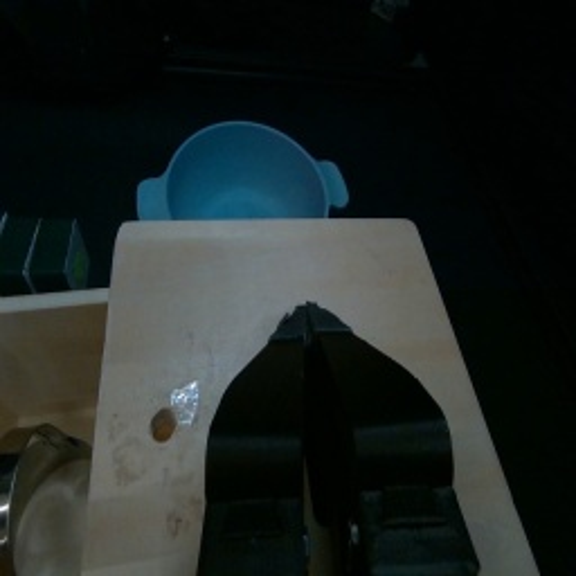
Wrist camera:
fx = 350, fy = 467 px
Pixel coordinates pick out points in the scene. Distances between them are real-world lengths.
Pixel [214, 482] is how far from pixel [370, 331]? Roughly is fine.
8 centimetres
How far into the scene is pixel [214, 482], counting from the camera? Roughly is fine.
7 centimetres
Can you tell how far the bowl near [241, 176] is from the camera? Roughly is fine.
30 centimetres
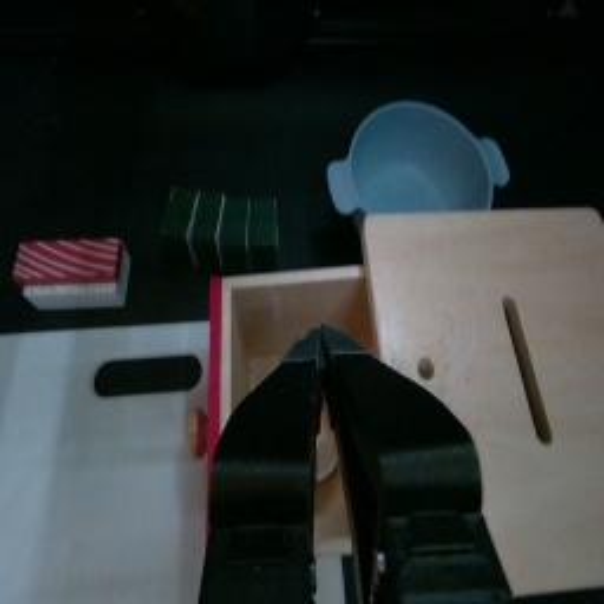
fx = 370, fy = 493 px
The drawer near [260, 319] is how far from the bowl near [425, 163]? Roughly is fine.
20 centimetres
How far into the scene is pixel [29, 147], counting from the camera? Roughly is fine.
38 centimetres
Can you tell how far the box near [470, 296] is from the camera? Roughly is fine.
20 centimetres
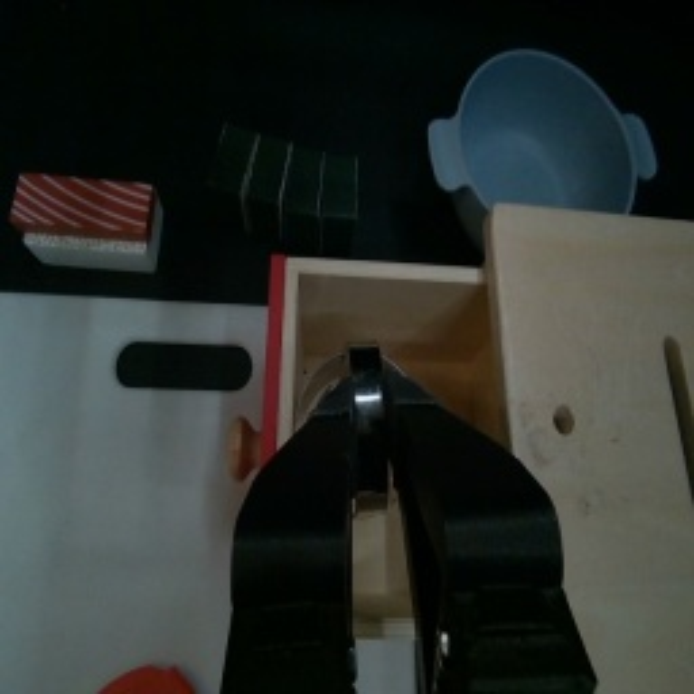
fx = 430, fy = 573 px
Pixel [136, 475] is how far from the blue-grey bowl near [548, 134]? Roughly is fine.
33 centimetres
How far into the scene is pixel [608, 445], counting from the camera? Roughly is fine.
16 centimetres
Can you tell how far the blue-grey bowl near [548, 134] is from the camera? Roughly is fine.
31 centimetres
